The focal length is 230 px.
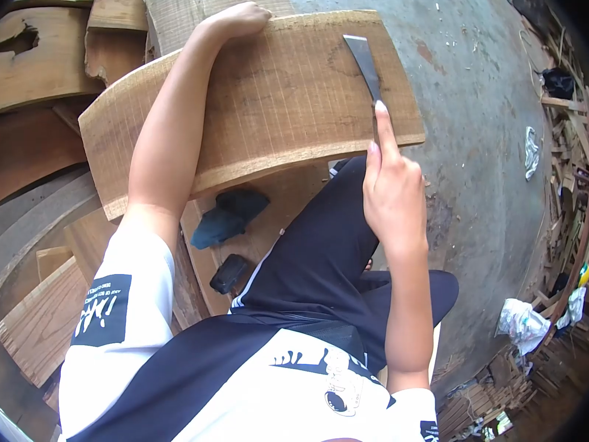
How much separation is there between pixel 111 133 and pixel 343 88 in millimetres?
341

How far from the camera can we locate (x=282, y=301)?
39.4 cm

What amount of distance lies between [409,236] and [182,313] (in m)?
0.633

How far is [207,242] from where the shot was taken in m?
0.447

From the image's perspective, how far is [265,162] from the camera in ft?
0.950

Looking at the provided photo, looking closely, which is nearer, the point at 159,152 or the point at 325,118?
the point at 159,152

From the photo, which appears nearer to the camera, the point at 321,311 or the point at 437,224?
the point at 321,311

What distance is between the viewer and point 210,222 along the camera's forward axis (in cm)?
42.4

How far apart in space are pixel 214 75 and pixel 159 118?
10.5 centimetres

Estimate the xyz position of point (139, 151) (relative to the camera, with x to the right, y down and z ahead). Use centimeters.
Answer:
(-16.9, -7.9, 19.9)

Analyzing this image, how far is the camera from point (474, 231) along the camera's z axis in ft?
3.203

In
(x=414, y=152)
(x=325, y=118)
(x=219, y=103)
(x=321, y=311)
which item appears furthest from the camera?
(x=414, y=152)

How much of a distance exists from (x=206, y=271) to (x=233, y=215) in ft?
0.888

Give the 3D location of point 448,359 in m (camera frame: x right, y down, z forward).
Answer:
(1.441, 1.247, 1.432)

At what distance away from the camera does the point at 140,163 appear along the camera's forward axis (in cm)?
20.0

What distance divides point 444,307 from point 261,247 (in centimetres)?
52.4

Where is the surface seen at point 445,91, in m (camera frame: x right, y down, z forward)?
(0.703, -0.593, 0.739)

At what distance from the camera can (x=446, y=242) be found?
38.60 inches

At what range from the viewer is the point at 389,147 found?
0.752 feet

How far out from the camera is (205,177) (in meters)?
0.282

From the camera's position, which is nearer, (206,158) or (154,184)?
(154,184)

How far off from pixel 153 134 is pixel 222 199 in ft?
0.834

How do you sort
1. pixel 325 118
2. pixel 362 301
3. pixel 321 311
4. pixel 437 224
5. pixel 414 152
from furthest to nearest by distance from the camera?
pixel 437 224
pixel 414 152
pixel 362 301
pixel 321 311
pixel 325 118
